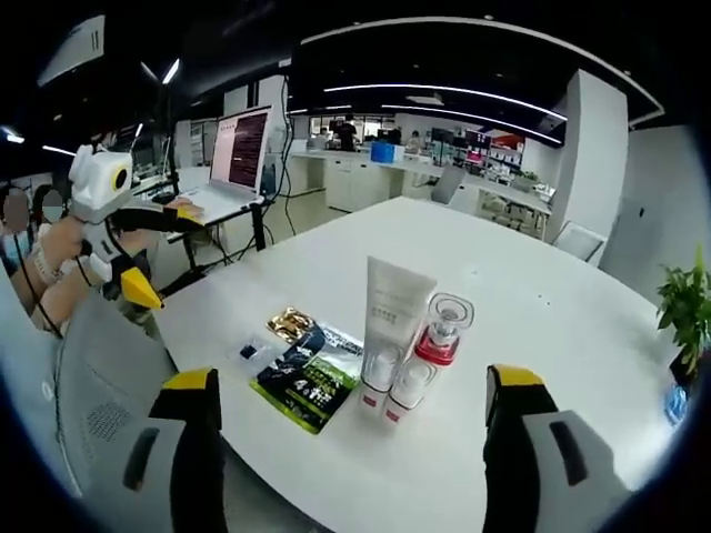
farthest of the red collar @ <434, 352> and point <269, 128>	Point <269, 128>
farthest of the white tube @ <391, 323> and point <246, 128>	Point <246, 128>
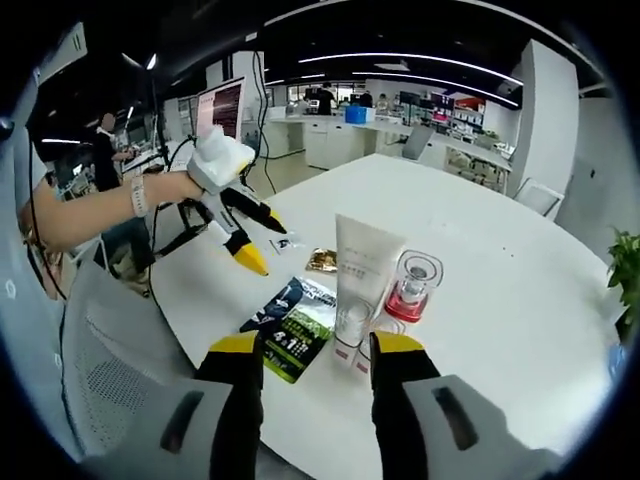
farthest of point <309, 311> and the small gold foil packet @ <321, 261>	The small gold foil packet @ <321, 261>
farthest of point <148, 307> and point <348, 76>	Point <348, 76>
